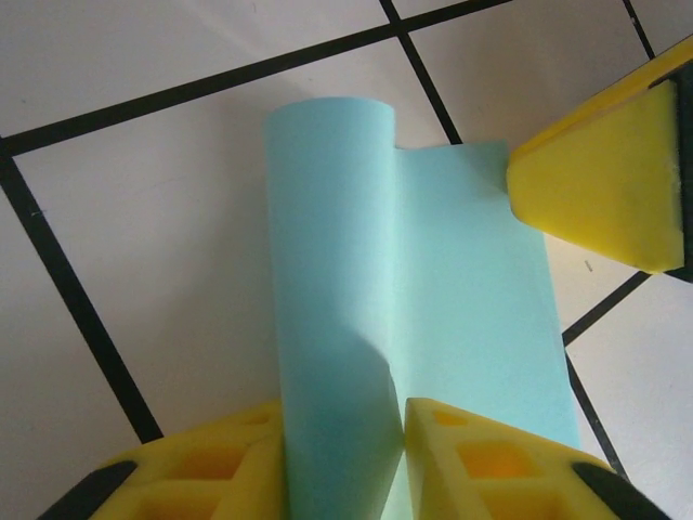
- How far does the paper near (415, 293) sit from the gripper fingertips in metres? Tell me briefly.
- Close to 0.034 metres.
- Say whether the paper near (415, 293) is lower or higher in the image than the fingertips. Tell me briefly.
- The paper near (415, 293) is higher in the image.
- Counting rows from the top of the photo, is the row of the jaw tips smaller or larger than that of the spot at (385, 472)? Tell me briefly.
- The row number is smaller for the jaw tips.
